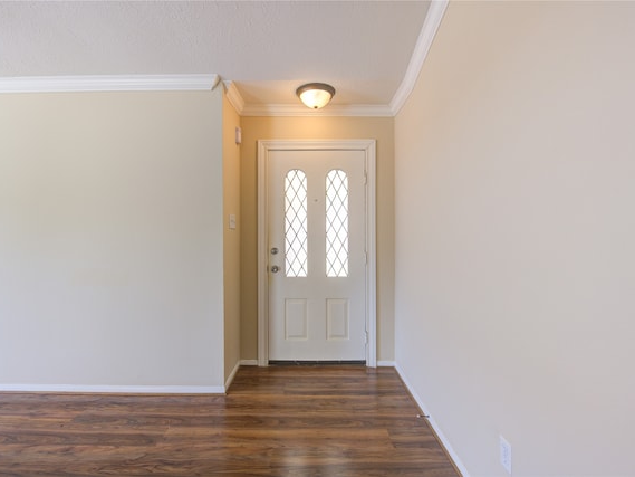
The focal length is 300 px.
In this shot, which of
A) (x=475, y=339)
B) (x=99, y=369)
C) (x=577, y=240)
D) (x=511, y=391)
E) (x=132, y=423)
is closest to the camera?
(x=577, y=240)

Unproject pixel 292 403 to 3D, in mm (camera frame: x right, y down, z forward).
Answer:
(-177, 1161, 2112)

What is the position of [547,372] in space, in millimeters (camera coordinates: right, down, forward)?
(679, 397, 920)

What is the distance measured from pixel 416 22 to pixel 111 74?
2.11 m

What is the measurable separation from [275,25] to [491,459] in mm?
2351

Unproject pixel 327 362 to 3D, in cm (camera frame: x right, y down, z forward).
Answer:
(9, 115, 279)

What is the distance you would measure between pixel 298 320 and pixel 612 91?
249 centimetres

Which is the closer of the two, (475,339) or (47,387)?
(475,339)

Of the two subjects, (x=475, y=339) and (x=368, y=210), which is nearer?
(x=475, y=339)

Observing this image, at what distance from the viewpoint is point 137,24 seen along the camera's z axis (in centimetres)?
168

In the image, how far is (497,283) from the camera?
116 cm

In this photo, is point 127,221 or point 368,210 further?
point 368,210

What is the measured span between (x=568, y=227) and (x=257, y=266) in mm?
2279

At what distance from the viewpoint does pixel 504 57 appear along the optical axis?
1.10m

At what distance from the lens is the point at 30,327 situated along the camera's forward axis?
2179 millimetres

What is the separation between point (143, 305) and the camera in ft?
7.23

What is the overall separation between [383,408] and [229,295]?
4.55ft

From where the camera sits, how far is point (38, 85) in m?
2.16

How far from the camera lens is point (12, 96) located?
2.18 metres

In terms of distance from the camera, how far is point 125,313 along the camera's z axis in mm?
2198

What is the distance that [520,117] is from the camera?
102 cm

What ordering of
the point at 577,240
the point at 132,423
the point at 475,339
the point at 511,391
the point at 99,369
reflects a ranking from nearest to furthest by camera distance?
the point at 577,240 → the point at 511,391 → the point at 475,339 → the point at 132,423 → the point at 99,369

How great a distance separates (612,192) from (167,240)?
2335 millimetres
